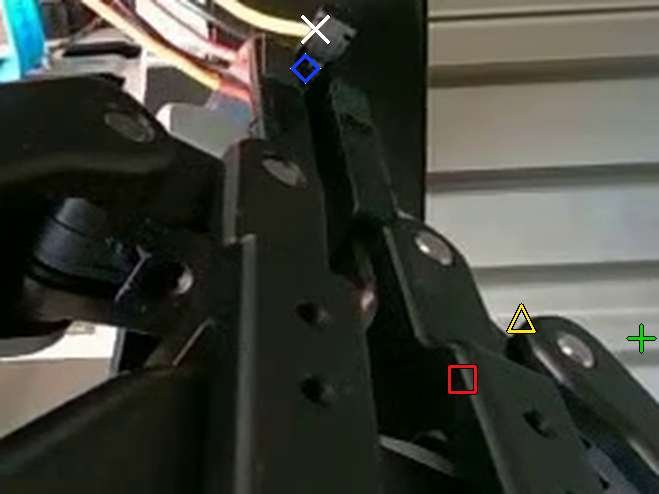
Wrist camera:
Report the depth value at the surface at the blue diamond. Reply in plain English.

Depth: 164 mm.

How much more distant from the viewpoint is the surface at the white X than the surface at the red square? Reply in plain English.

63 mm, approximately.

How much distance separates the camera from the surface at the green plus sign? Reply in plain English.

That's 419 mm.

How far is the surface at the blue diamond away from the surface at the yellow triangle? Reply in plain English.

Approximately 263 mm.

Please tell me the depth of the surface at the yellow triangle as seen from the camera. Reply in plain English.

The depth is 409 mm.

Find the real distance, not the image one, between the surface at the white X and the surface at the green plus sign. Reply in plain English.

I get 291 mm.

